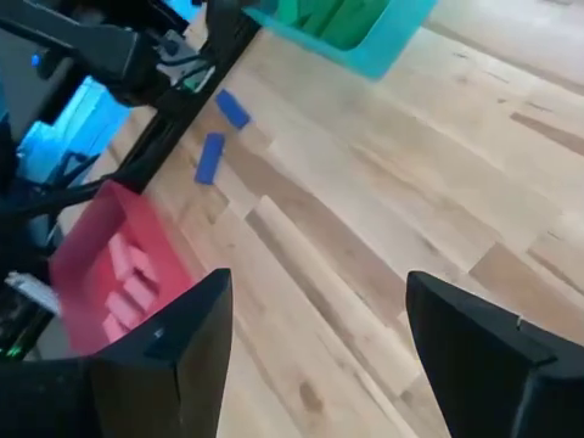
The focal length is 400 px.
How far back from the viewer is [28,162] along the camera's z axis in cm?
277.2

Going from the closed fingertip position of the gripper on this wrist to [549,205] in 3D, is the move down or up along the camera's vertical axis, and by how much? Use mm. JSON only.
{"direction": "up", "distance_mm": 30}

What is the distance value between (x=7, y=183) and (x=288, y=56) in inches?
84.93

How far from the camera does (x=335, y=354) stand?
39.8 centimetres

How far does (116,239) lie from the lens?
0.626 metres

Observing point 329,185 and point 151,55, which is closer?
point 329,185

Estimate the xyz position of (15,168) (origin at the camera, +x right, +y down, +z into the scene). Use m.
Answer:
(-1.466, -0.268, 2.088)

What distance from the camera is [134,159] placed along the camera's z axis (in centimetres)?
68.7

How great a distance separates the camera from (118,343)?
0.213 ft

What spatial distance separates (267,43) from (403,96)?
261mm

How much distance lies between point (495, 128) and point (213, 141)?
15.16 inches

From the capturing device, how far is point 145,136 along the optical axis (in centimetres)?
68.4

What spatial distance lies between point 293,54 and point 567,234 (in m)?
0.407

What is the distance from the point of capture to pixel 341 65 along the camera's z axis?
493mm

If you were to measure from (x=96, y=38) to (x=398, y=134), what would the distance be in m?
0.412

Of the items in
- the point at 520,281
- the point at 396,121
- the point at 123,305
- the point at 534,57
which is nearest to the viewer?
the point at 520,281

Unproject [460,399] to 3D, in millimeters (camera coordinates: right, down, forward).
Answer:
(35, 38, 81)

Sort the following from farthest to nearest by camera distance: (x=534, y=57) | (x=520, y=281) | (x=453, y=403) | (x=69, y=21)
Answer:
(x=69, y=21) > (x=534, y=57) > (x=520, y=281) > (x=453, y=403)

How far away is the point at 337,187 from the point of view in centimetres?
45.0

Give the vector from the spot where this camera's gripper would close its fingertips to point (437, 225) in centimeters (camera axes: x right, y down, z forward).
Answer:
(12.7, -1.2, 26.5)

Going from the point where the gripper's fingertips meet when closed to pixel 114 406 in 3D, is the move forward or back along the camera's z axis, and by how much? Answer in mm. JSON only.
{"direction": "back", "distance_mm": 65}

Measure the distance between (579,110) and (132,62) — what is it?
0.519 meters

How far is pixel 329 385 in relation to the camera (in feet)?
1.288

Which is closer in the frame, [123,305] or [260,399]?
[260,399]

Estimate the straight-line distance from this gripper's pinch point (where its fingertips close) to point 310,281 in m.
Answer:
0.332

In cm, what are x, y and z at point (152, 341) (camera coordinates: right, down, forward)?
(-2.3, 2.0, 6.6)

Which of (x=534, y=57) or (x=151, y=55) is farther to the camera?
(x=151, y=55)
